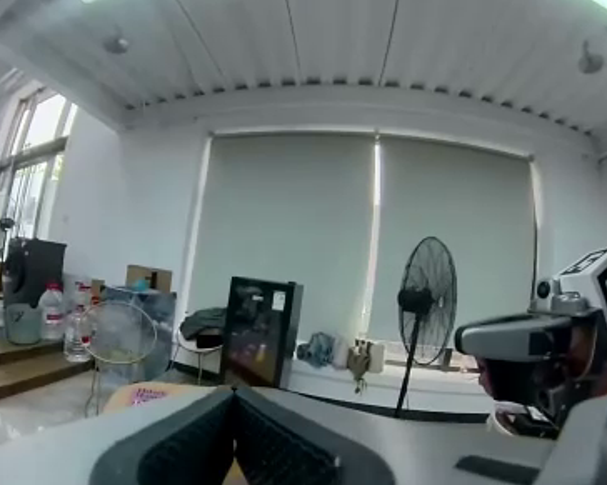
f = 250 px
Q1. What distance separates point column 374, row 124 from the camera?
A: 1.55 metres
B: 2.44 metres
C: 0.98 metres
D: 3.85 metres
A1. B

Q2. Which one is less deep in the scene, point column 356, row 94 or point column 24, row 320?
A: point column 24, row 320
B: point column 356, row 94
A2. A

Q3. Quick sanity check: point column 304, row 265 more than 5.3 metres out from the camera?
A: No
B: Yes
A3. A

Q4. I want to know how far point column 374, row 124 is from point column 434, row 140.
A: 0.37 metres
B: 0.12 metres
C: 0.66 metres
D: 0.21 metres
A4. C

